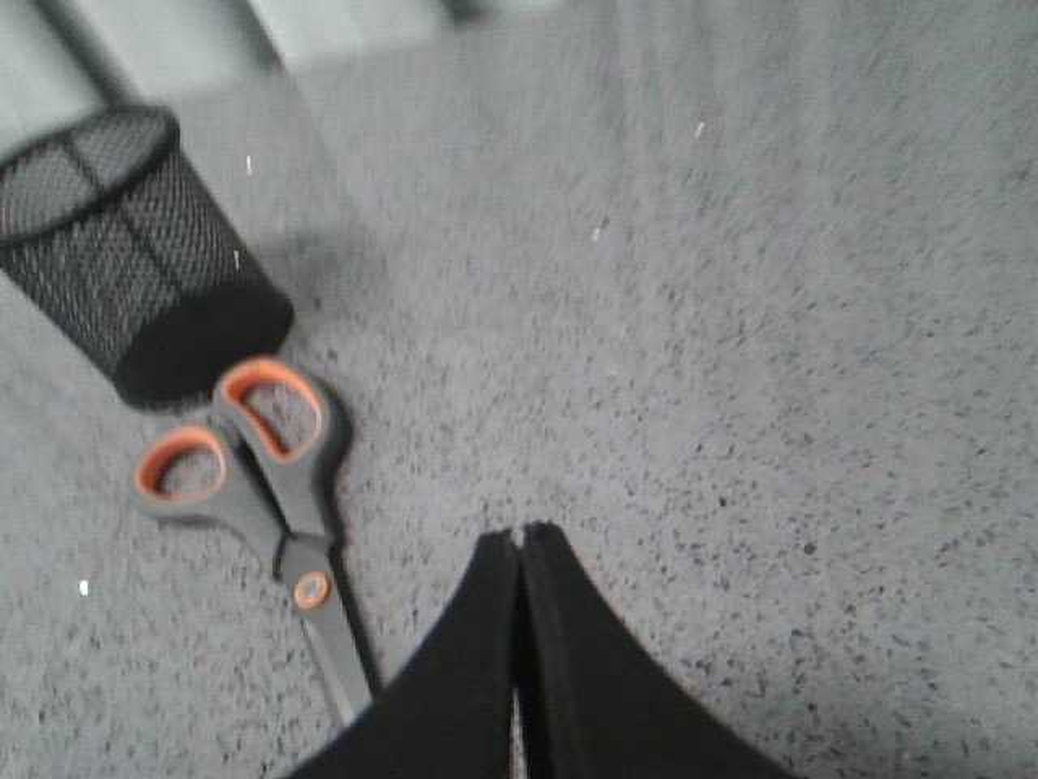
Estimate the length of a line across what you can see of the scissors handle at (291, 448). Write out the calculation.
Actual span ≈ 3.5 cm
Edge pixels: (259, 468), (344, 416)
Span in pixels = √((344 - 259)² + (468 - 416)²) = 100 px
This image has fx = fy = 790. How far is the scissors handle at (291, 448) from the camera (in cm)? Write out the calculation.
Depth = focal length · actual span / span in pixels = 790 · 3.5 / 100 = 27.6 cm
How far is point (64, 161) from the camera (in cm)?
33.0
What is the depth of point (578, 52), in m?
0.470
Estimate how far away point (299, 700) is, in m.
0.230
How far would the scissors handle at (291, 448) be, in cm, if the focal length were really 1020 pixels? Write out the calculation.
Depth = focal length · actual span / span in pixels = 1020 · 3.5 / 100 = 35.7 cm
